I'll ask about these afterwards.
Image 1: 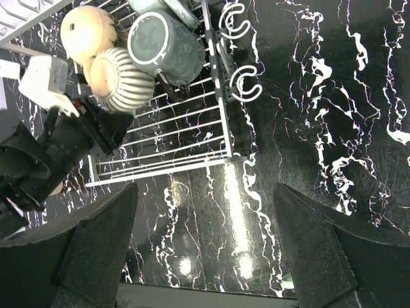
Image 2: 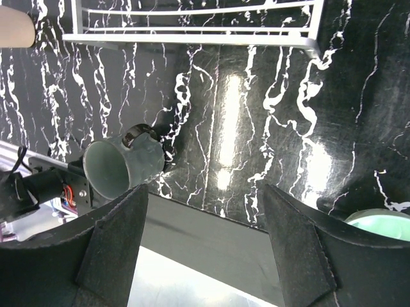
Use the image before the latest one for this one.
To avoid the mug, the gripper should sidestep right.
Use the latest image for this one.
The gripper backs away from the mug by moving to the right.
